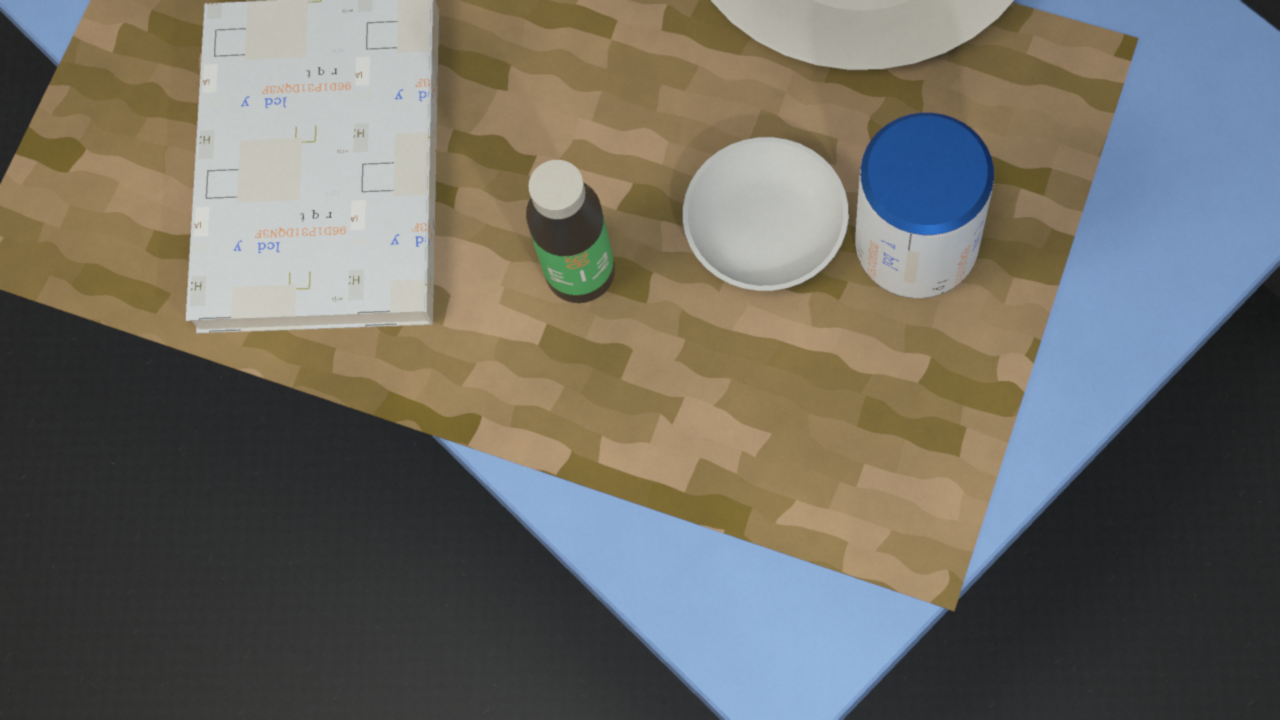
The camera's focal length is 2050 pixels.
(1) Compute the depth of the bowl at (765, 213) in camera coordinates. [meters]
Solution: 1.2 m.
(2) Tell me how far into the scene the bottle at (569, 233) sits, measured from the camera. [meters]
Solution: 1.1 m.
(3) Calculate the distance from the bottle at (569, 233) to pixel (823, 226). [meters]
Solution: 0.2 m.
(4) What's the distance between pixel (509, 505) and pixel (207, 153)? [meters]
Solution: 0.3 m.
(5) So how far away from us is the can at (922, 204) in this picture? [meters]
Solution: 1.1 m.
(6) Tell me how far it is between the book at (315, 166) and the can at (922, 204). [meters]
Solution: 0.4 m.
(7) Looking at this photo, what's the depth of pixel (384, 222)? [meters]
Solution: 1.2 m.
